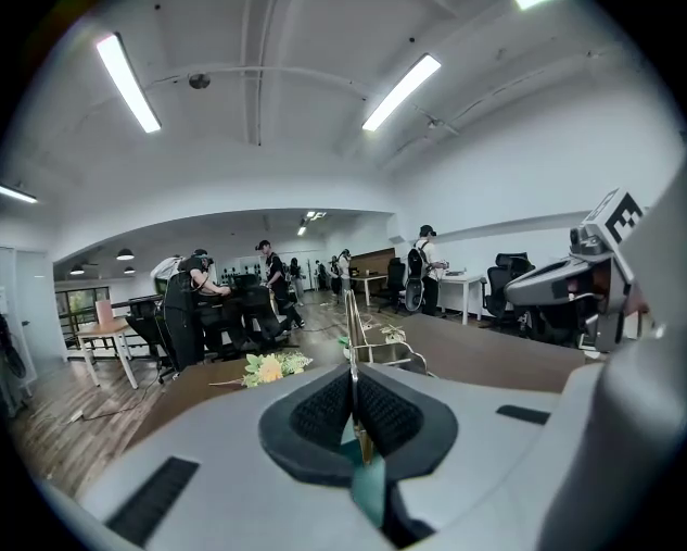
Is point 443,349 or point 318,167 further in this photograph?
point 318,167

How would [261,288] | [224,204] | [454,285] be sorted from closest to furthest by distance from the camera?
1. [261,288]
2. [224,204]
3. [454,285]

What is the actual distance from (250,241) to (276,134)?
9.954ft

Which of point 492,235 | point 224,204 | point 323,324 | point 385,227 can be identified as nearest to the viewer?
point 492,235

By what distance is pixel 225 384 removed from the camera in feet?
1.31

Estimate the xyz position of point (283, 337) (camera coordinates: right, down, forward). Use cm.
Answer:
(-87.6, 90.3, 223.6)

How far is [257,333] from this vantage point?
1715 millimetres

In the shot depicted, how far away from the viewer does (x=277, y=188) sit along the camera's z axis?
2403mm

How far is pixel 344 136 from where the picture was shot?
2.44 meters

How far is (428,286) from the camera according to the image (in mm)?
2005

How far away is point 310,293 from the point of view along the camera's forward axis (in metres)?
5.26

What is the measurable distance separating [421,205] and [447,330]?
2779 millimetres

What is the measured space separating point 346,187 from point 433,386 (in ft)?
10.66

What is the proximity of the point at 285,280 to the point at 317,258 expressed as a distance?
8.501ft

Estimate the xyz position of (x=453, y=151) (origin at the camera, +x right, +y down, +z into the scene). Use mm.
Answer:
(1715, -1977, 1934)

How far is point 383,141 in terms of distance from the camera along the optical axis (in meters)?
2.44

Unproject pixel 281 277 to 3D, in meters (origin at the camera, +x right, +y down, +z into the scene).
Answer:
(-1.033, 0.034, 2.646)

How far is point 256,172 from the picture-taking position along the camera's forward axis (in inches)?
89.18

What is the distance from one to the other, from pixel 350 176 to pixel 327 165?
47.2cm

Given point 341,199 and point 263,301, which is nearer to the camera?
point 263,301

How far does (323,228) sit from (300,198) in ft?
8.98

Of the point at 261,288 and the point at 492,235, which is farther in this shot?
the point at 492,235

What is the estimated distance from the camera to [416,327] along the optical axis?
71.8 cm
